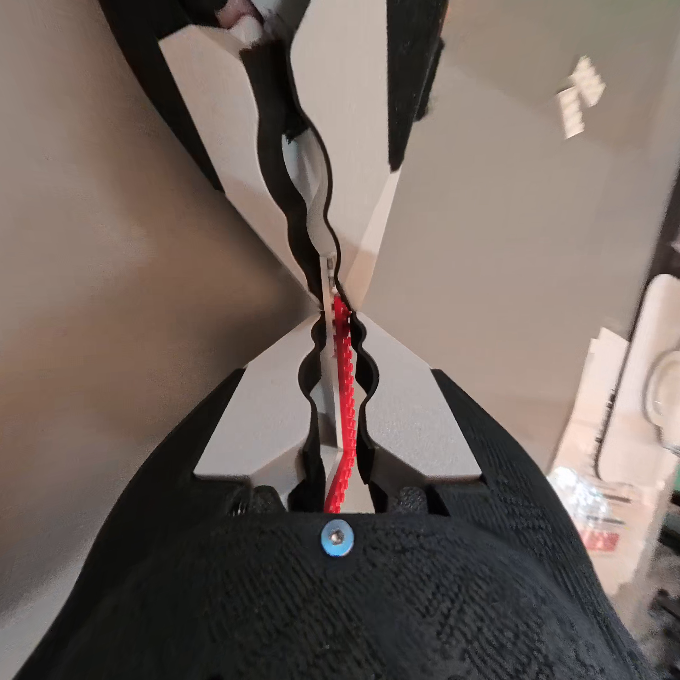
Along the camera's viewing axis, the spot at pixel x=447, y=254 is 0.200 meters out.
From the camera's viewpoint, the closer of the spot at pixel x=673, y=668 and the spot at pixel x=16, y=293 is the spot at pixel x=16, y=293.
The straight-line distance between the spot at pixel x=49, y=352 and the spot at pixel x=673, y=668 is 5.008 meters.
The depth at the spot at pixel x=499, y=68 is 0.195 meters.
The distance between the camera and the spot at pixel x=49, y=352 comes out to 0.130 meters.
